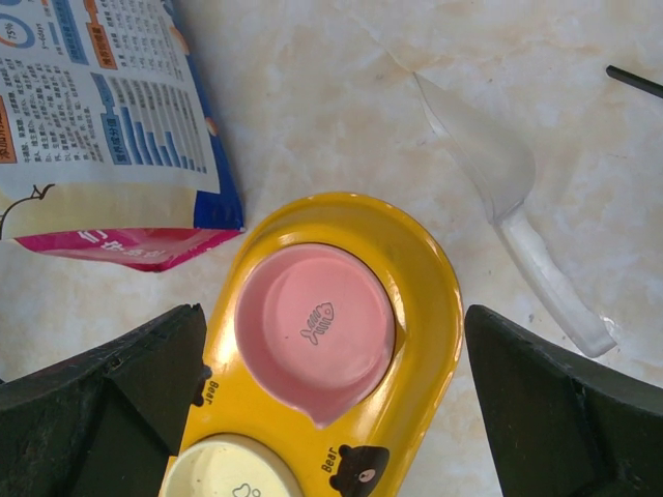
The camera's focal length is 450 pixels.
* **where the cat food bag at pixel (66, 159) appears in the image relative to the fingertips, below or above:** above
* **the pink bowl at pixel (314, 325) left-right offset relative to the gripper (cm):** left: 1.9
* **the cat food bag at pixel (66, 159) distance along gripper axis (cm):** 13.8
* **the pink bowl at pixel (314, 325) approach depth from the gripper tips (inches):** 4.3
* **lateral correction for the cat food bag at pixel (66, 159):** left
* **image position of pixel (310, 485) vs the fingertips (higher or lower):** lower
